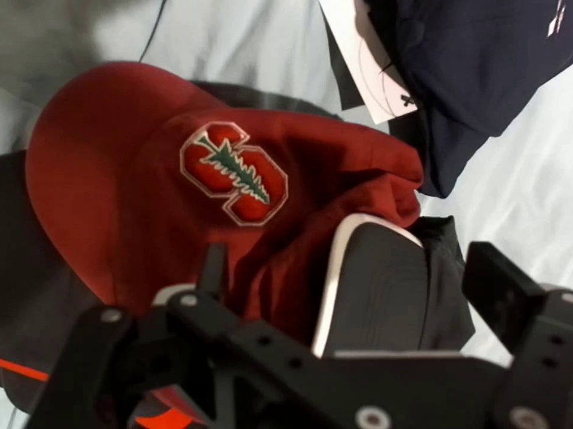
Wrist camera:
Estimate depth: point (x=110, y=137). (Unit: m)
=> Roughly 0.218 m from the viewpoint.
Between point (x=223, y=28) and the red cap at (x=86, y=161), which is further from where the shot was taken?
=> Looks like point (x=223, y=28).
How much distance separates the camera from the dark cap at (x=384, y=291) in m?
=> I'd say 0.206 m.
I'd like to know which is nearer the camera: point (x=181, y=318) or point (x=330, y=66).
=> Point (x=181, y=318) is the nearer one.
